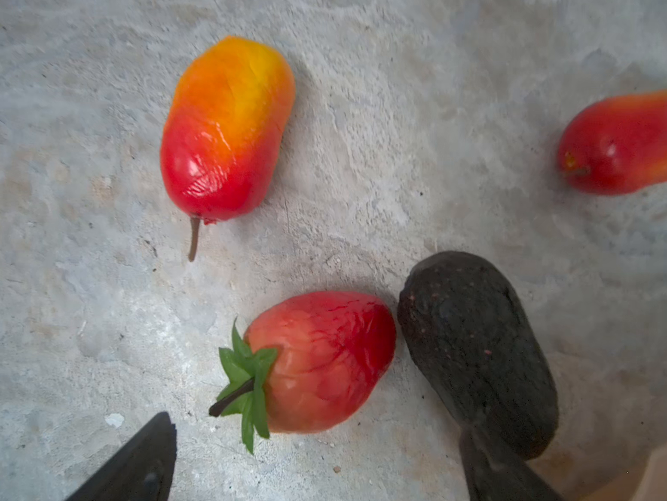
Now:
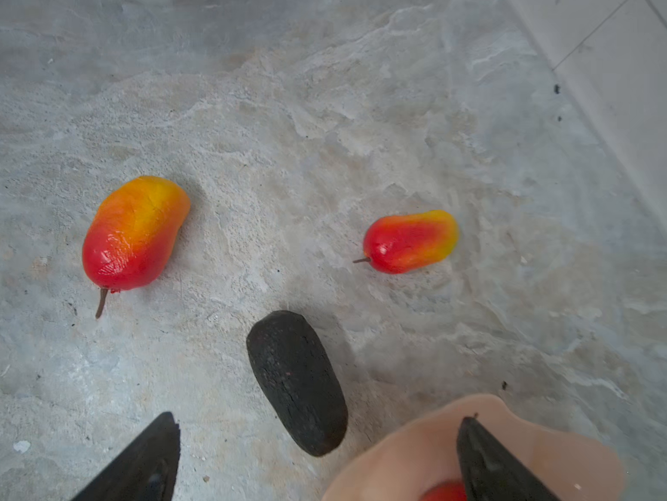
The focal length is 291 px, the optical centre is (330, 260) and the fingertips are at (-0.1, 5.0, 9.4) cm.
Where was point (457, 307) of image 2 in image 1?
out of view
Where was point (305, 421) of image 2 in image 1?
[512, 418]
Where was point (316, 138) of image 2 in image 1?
out of view
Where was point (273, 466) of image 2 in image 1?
[421, 458]
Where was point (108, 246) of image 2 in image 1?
[199, 148]
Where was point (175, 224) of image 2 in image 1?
[283, 118]
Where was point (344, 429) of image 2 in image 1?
[554, 429]
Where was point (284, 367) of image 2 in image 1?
[482, 341]
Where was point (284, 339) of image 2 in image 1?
[478, 297]
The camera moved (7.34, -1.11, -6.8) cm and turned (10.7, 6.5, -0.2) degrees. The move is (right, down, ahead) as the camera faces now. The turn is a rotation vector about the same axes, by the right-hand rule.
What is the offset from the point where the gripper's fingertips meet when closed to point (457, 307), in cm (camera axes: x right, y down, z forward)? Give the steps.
Match in image 1: out of view, so can't triangulate
Depth ≈ 25.3 cm
Right of the camera ≈ 11.0 cm
Down from the camera ≈ 3.9 cm
From the fingertips = (right, down, depth) - fingertips = (11.0, 3.9, 25.3) - (-0.1, 5.0, 9.4) = (11.1, -1.1, 15.9) cm
Between the fingers? no
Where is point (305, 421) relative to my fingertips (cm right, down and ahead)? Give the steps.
Match in image 1: (512, 418)
Lens distortion: small
With the camera's turn undone = (512, 418) rotated by (-10.7, -6.5, 0.2) degrees = (488, 484)
Disparity in x = 488 - 305 = 183 px
Pixels from centre = 488 - 330 = 158 px
Depth = (focal length * move right - pixels from centre * move ahead) / disparity = (291 * 7.34 - 158 * (-6.8)) / 183 = (2135.94 - (-1074.4)) / 183 = 3210.34 / 183 = 17.5 cm
Right of the camera ≈ -1.5 cm
Down from the camera ≈ 9.0 cm
From the fingertips = (right, down, depth) - fingertips = (-1.5, 9.0, 17.5) - (-0.1, 5.0, 9.4) = (-1.4, 4.0, 8.1) cm
Between the fingers? no
